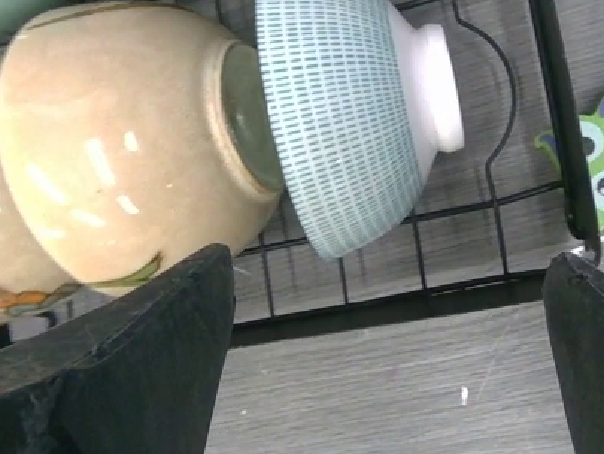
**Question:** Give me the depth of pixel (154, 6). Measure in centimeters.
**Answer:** 24

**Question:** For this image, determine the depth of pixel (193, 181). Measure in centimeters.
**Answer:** 22

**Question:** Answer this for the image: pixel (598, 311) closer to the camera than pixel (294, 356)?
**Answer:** yes

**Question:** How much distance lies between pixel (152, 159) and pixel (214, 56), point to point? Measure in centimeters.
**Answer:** 4

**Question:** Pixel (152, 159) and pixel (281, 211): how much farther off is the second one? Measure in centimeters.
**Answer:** 11

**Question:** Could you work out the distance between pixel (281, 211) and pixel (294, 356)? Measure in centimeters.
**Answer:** 7

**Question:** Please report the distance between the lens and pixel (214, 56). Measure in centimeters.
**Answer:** 23

